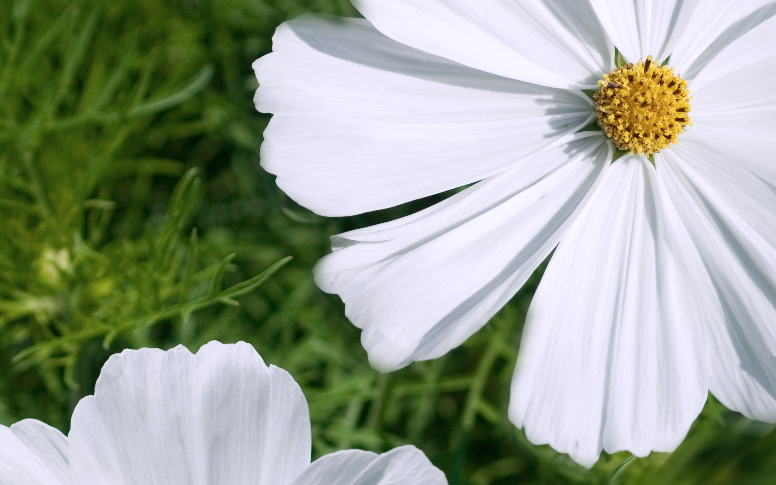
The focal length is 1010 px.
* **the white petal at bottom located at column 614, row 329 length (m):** 0.033
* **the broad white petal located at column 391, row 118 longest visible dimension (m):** 0.035
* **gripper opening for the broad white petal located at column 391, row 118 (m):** 0.018
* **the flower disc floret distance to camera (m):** 0.112
